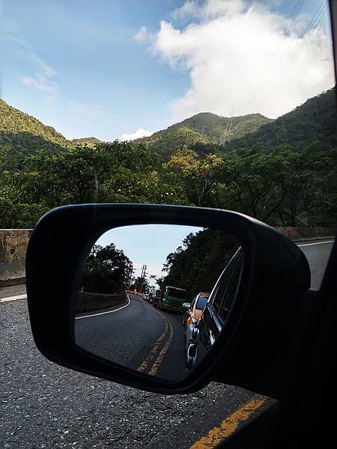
What's the z-distance of the car side mirror near (186,272) from the camera? A rough figure will do.

54 centimeters.

Guess the length of the car side mirror near (186,272). A rough figure will do.

24 centimeters.

